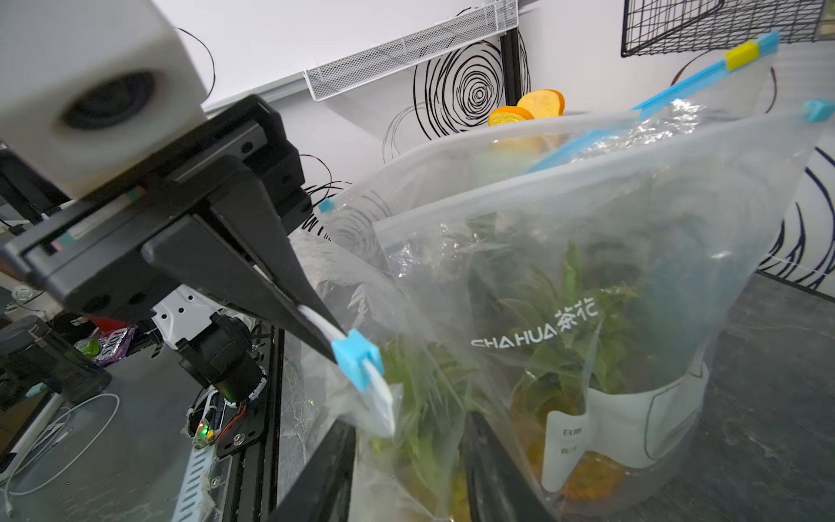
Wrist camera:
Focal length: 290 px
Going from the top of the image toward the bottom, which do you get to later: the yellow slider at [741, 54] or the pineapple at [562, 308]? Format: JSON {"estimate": "the pineapple"}
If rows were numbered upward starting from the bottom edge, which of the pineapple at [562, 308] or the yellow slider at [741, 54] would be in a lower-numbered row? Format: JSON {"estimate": "the pineapple"}
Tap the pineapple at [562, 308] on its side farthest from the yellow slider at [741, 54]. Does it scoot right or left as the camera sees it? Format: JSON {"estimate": "right"}
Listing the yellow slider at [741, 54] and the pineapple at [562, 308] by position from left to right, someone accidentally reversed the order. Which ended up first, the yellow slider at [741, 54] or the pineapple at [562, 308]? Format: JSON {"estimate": "the yellow slider"}
